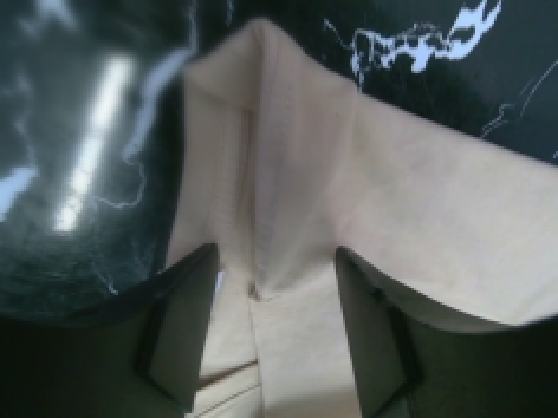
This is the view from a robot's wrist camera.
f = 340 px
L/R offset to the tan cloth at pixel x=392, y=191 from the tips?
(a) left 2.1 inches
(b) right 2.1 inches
b
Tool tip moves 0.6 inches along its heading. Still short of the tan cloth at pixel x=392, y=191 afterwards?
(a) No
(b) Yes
b
